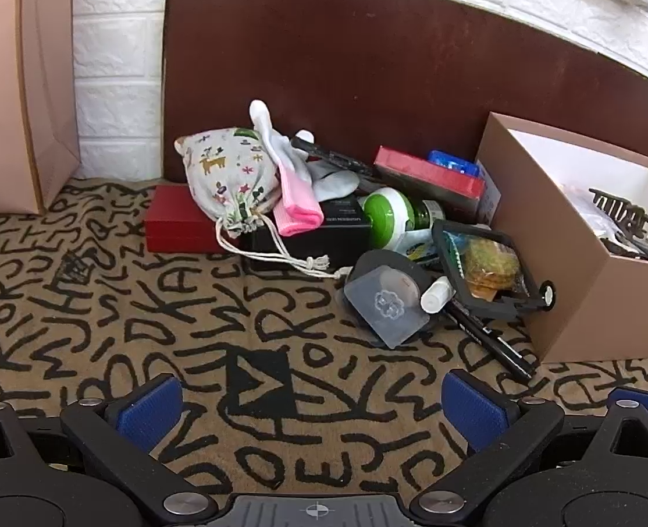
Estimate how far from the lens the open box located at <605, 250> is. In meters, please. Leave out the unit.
0.263
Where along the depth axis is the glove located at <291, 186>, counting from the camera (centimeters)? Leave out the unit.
34.0
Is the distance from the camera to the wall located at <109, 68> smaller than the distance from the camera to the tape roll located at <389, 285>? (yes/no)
no
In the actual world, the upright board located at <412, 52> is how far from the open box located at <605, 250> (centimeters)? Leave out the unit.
29.4
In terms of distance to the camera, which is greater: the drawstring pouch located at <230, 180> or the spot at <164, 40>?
spot at <164, 40>
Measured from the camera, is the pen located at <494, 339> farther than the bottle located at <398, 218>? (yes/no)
no
